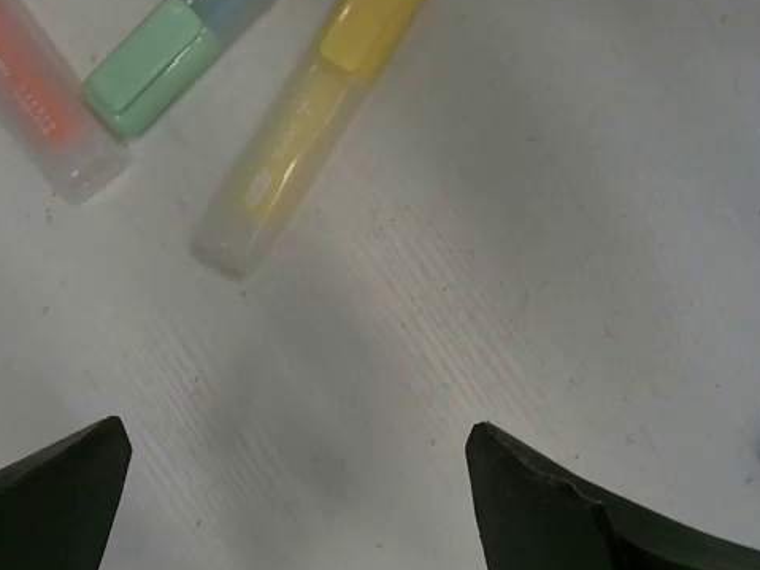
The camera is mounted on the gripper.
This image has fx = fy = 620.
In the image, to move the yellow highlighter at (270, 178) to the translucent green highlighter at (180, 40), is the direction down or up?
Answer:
up
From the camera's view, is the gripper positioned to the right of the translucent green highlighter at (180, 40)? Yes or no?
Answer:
yes
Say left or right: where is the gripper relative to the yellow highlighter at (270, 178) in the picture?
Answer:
right
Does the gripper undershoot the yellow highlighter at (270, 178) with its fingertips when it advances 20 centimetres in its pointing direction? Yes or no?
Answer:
no
